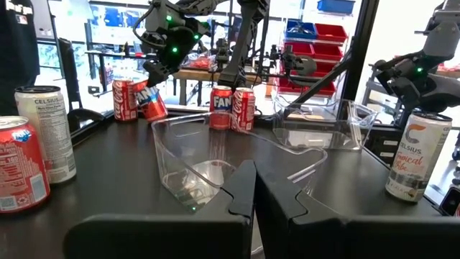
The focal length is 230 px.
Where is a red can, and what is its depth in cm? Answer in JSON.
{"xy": [24, 185], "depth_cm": 31.0}
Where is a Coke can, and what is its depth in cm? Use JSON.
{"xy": [125, 106], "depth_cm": 69.2}
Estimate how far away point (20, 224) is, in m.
0.31
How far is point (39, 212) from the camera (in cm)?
33.0
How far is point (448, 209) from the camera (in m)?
0.38
